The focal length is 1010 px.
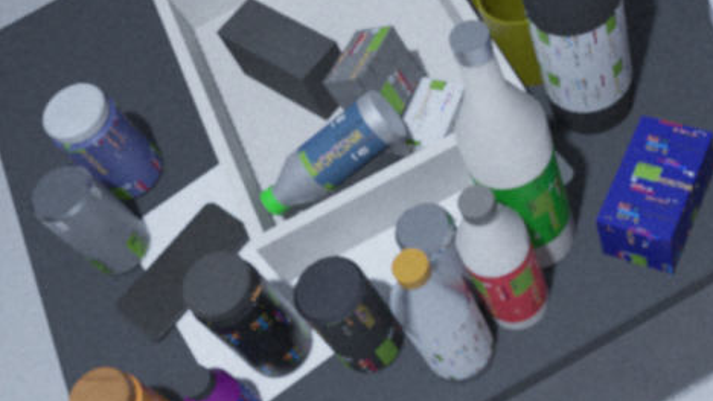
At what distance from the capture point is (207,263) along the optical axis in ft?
2.918

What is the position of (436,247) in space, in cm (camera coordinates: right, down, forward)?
(6.7, 4.0, 84.4)

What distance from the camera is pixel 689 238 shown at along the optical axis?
91.6 cm

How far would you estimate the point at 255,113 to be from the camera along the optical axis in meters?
1.158

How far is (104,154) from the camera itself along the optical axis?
1.083 meters

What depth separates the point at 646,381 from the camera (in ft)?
4.835

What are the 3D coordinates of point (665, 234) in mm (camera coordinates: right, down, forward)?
(269, 29, 854)

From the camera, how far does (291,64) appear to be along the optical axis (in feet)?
3.522

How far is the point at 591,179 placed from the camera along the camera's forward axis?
0.982 m

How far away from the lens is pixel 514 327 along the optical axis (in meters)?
0.923

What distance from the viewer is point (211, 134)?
1.064m

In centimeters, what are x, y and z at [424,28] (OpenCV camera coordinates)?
(7.7, -19.4, 114.5)
